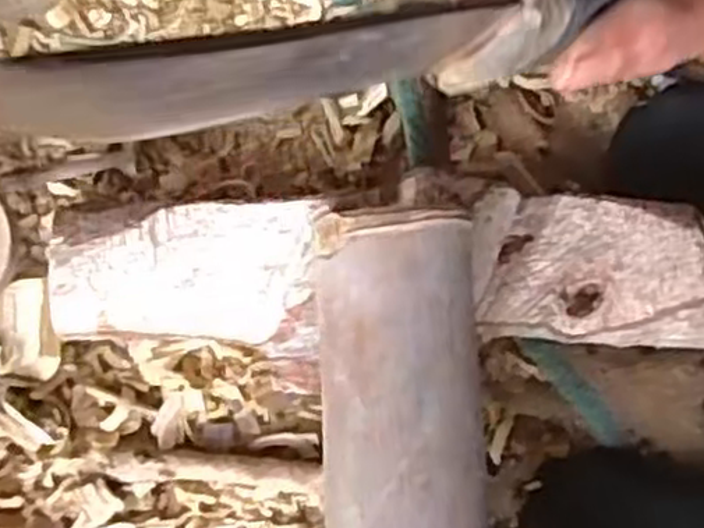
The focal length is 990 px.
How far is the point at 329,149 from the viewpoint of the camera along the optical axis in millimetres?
539

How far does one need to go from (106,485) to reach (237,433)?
7.1 cm

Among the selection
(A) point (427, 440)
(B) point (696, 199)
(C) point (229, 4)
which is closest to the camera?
(A) point (427, 440)

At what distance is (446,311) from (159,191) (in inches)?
7.60

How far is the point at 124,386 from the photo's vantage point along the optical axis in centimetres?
51.6

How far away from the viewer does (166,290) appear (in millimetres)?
483

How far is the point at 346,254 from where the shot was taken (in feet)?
1.405

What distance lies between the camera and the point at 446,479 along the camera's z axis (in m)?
0.411

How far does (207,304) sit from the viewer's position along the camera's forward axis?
48.7 centimetres

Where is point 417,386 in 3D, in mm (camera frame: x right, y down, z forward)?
(27, 51, 416)

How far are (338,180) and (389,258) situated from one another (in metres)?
0.136

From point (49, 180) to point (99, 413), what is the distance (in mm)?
130

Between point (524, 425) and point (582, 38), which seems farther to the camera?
point (524, 425)

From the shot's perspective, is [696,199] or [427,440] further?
[696,199]

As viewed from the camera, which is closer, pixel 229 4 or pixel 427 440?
pixel 427 440

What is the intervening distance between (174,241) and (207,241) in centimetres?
1.6

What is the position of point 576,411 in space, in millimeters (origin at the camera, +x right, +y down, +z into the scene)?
(115, 76, 516)

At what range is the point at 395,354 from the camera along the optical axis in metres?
0.419

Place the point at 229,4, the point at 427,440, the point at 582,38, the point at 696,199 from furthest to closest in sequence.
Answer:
the point at 229,4, the point at 696,199, the point at 427,440, the point at 582,38

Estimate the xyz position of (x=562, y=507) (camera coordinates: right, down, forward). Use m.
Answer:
(0.107, 0.125, 0.512)

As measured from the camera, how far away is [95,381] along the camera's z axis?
513 mm

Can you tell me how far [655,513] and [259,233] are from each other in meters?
0.242

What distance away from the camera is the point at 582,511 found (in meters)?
0.510
